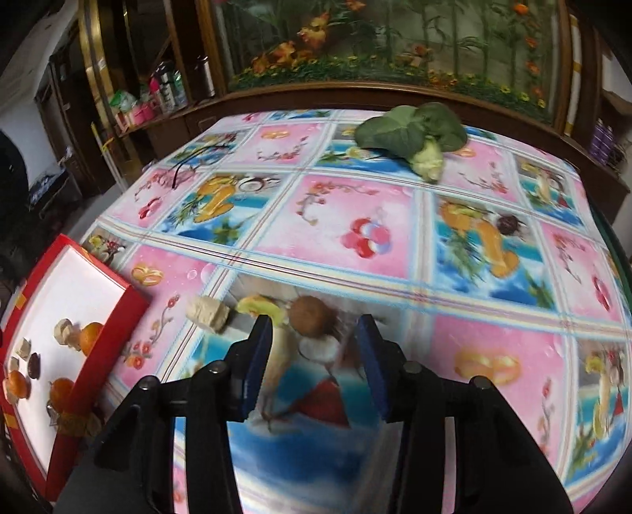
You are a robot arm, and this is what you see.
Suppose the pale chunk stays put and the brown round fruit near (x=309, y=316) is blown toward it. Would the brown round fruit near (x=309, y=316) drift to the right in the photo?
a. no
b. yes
a.
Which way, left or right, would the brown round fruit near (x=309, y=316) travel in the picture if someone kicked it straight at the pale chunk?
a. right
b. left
b.
